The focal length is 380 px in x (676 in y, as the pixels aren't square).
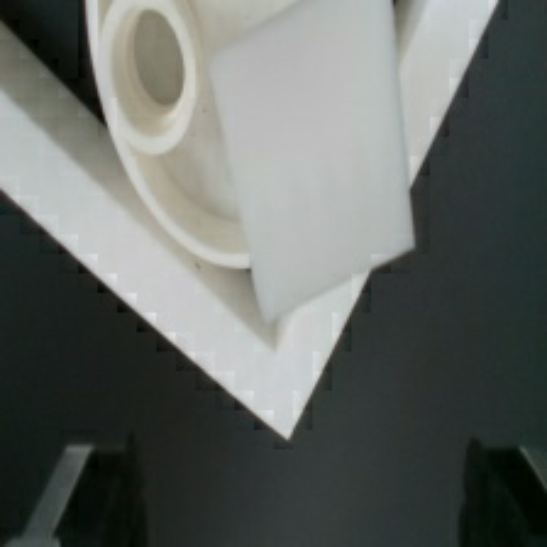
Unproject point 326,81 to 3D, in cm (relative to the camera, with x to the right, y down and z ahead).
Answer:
(1.0, -2.1, 7.8)

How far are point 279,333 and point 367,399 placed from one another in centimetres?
6.7

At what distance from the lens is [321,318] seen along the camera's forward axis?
162 millimetres

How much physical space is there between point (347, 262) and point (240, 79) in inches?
1.28

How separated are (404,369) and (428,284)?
0.098 ft

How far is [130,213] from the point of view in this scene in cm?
14.8

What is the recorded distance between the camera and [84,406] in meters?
0.20

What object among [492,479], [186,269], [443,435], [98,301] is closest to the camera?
[492,479]

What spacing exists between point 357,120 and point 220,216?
3.84 inches

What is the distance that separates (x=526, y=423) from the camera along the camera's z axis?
0.717 ft

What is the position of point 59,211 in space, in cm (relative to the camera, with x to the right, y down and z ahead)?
(-8.1, -1.2, 14.5)

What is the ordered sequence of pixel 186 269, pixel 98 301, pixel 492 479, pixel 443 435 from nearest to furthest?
pixel 492 479 → pixel 186 269 → pixel 98 301 → pixel 443 435

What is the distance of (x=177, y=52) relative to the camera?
15.5 cm

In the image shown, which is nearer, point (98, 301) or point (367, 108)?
point (367, 108)

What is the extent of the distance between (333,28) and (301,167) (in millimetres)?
17

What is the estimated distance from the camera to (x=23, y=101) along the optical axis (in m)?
0.14

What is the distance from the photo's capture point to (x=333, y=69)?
0.254ft

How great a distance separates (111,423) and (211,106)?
0.378ft

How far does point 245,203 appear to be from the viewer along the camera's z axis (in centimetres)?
8.3

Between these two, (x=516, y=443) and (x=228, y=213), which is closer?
(x=228, y=213)

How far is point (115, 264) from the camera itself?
0.15 m

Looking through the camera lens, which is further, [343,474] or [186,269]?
[343,474]

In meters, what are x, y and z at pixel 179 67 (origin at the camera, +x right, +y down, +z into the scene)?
(-0.039, -0.046, 0.156)
